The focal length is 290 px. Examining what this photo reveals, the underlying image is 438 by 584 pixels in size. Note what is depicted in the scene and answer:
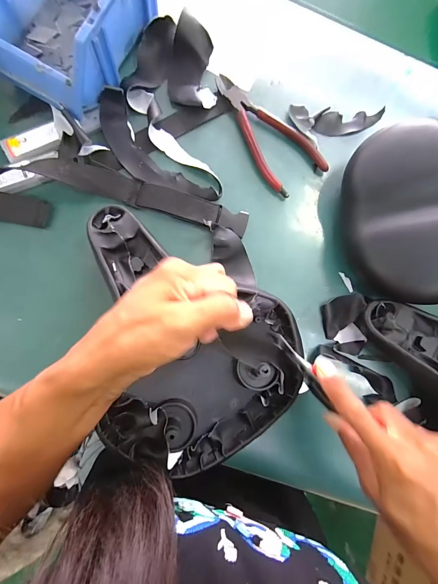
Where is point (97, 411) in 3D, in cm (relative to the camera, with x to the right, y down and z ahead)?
(-8.5, 8.4, 20.6)

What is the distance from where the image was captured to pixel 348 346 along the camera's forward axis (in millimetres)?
325

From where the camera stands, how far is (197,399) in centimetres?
26.9

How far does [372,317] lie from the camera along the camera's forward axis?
30.7 cm

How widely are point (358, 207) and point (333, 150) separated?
0.088m

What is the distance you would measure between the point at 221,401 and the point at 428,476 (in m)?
0.158

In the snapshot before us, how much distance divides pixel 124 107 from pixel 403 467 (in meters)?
0.401

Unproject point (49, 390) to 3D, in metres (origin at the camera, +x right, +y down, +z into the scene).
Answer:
(-0.106, 0.061, 0.184)

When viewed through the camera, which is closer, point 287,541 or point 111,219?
point 287,541

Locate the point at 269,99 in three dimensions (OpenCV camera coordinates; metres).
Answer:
(0.060, -0.229, 0.349)

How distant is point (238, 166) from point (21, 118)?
24.3 cm

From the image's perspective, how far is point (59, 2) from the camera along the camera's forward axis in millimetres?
323

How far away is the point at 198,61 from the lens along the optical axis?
33.2cm

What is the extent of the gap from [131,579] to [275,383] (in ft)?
0.541

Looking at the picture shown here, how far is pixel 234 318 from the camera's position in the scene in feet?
0.602

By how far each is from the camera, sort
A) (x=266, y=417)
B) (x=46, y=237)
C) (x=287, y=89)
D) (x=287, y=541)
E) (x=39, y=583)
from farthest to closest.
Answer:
(x=287, y=89), (x=46, y=237), (x=266, y=417), (x=287, y=541), (x=39, y=583)

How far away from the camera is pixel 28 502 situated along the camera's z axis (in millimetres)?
210

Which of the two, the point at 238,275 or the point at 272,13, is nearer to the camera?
the point at 238,275

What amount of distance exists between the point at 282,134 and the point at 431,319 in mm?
260

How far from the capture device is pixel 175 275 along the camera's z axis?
18.4 cm

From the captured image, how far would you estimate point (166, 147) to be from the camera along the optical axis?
32.3 cm

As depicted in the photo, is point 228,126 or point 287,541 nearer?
point 287,541

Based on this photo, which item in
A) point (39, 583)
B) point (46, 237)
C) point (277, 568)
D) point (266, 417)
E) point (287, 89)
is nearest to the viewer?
point (39, 583)
